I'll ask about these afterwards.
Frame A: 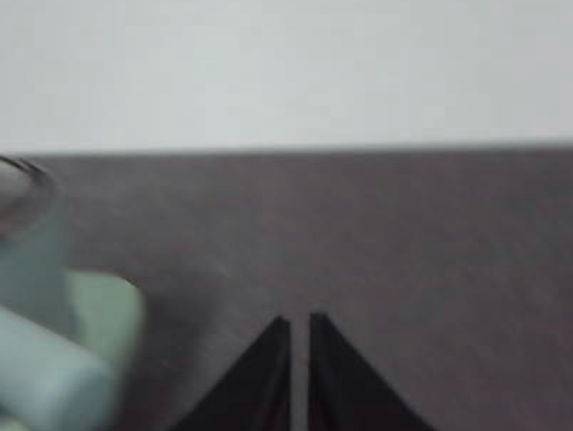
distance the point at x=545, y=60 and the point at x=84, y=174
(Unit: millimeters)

The distance is about 513 millimeters.

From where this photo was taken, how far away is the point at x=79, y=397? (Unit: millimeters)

About 212 millimeters from the camera.

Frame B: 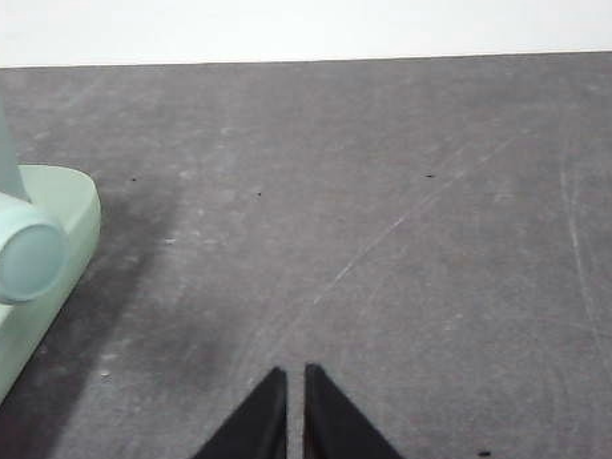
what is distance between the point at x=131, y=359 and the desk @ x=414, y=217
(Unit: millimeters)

201 millimeters

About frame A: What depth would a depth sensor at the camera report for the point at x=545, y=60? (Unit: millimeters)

Looks like 669 millimeters.

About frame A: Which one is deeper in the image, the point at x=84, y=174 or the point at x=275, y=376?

The point at x=84, y=174 is the more distant one.

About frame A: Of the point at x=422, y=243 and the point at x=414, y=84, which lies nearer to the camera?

The point at x=422, y=243, I think.

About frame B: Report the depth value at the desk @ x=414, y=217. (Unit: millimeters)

395 millimeters or so.

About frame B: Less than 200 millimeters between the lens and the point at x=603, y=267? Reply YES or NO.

NO

